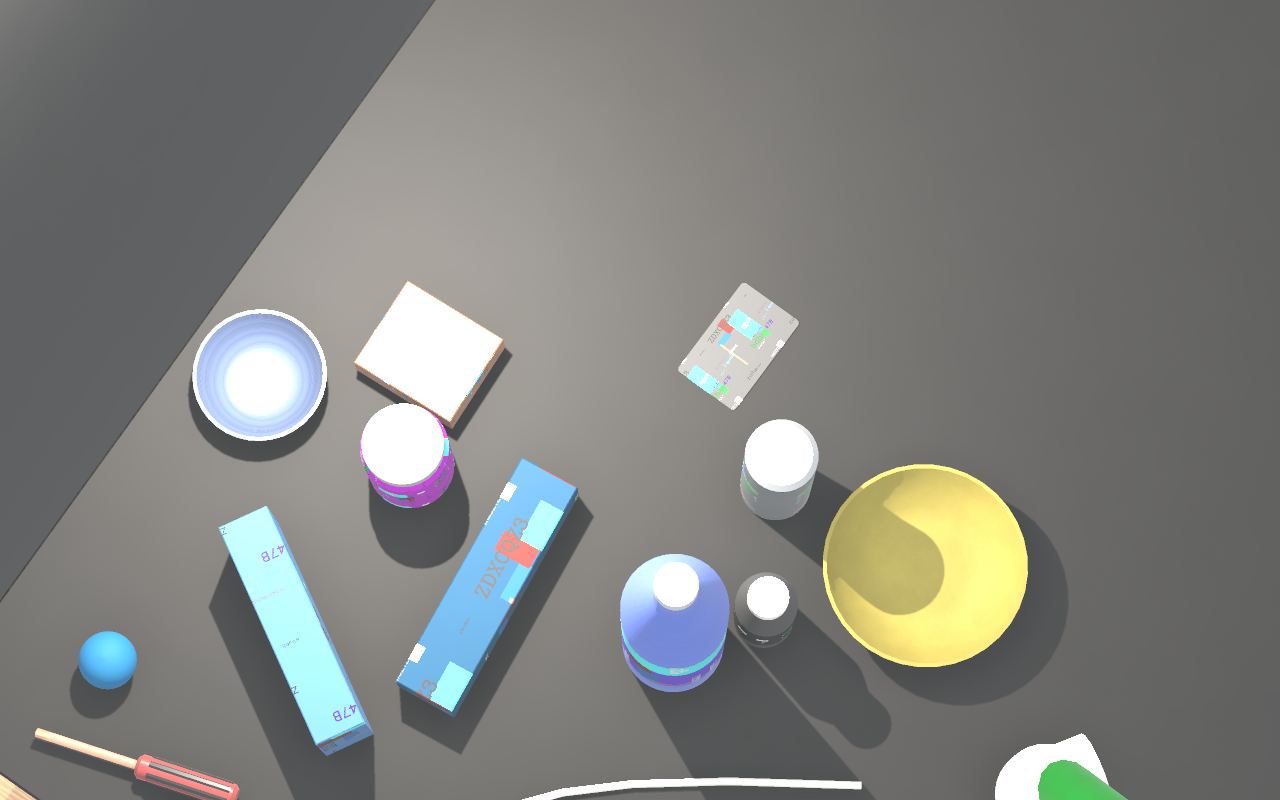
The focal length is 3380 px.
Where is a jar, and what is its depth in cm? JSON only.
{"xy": [407, 455], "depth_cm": 245.8}
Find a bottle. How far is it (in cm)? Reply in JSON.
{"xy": [765, 609], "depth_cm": 242.0}
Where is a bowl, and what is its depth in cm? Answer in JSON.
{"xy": [925, 565], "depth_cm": 253.5}
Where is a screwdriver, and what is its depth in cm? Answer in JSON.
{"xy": [158, 771], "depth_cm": 249.1}
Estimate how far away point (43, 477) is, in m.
3.035
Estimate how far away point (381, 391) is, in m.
2.566
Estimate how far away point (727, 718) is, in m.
2.517
